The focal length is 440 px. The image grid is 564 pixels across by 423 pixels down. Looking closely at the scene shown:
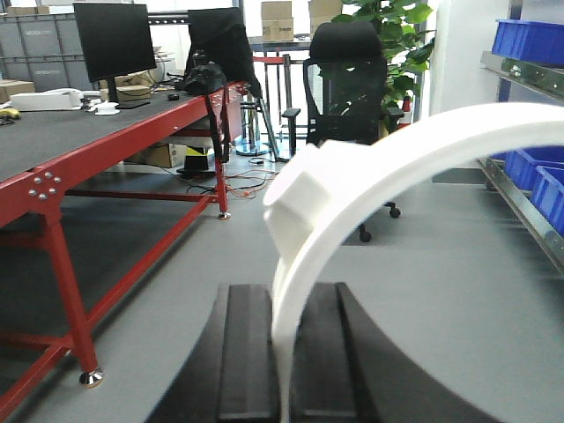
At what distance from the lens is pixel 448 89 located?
8.840ft

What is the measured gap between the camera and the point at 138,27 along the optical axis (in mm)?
2155

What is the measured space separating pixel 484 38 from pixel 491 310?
1.619 m

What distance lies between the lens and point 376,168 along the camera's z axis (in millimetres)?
82

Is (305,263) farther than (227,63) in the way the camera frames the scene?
No

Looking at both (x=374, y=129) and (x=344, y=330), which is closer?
(x=344, y=330)

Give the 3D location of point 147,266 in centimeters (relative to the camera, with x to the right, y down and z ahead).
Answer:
(-59.7, 31.2, 197.4)

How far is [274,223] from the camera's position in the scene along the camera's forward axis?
0.314 feet

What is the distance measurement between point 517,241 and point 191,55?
81.72 inches

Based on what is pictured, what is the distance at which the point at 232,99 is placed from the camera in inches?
104.53

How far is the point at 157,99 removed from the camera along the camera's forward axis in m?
2.272

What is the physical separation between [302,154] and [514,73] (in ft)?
7.578

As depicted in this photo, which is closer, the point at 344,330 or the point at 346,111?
the point at 344,330

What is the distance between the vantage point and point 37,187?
123.2 centimetres

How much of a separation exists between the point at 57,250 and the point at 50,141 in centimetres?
43.6

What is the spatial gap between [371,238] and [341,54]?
103.8cm

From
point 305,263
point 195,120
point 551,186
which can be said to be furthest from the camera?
point 195,120

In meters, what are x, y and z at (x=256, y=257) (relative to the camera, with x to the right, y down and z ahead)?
(-0.119, 0.305, 2.205)

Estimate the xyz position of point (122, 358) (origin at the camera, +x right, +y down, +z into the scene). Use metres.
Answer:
(-0.583, 0.594, 1.625)

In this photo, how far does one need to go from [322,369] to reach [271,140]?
11.197 ft

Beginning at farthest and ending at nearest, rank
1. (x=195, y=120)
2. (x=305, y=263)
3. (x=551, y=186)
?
(x=195, y=120) → (x=551, y=186) → (x=305, y=263)

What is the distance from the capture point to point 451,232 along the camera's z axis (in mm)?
2331

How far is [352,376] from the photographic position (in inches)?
3.06
